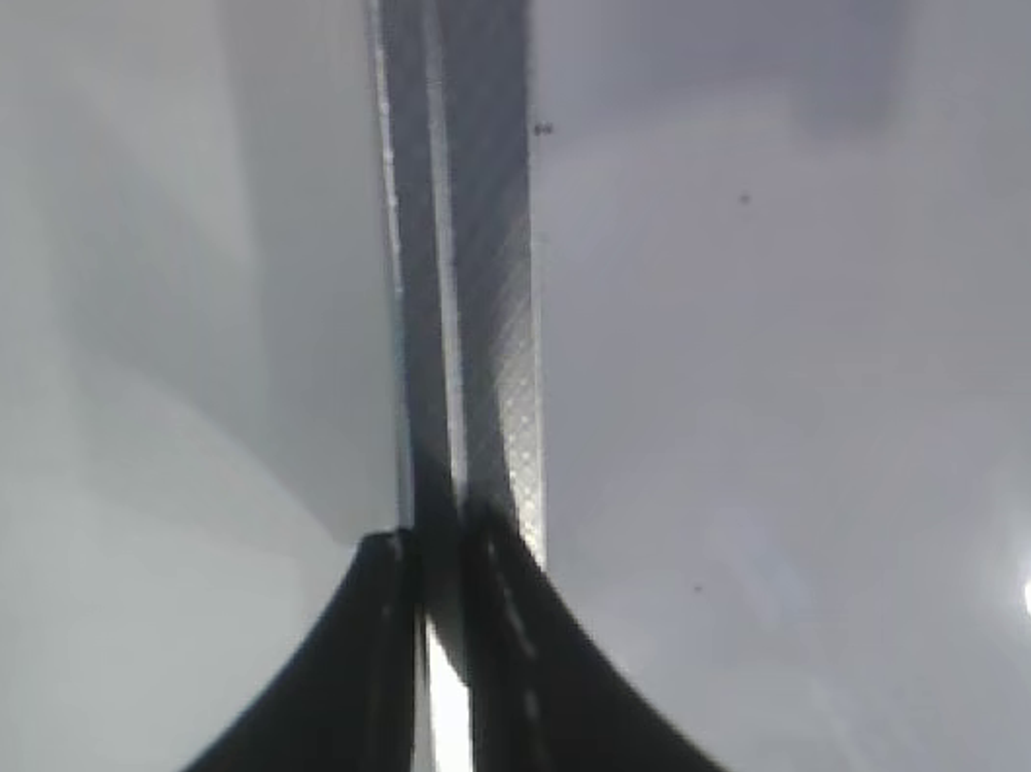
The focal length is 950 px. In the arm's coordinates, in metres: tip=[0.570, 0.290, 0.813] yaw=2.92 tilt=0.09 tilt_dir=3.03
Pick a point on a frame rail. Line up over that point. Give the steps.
Frame rail: at (465, 210)
Spot straight below the gripper: (423, 488)
Error right in the image ~ 0.004 m
Error up in the image ~ 0.047 m
Image right, in the arm's axes = (cos(yaw), sin(yaw)) = (cos(2.92), sin(2.92)) = (-0.976, 0.220)
Image up, in the arm's axes = (-sin(yaw), cos(yaw)) = (-0.220, -0.976)
Move = error right * image right + error up * image up = 0.004 * (-0.976, 0.220) + 0.047 * (-0.220, -0.976) = (-0.014, -0.045) m
New position = tip + move = (0.570, 0.290) + (-0.014, -0.045) = (0.556, 0.245) m
Distance to move = sqrt((-0.014)**2 + (-0.045)**2) = 0.047 m
Already lined up (within 0.02 m)? 0.047 >= 0.02, so no
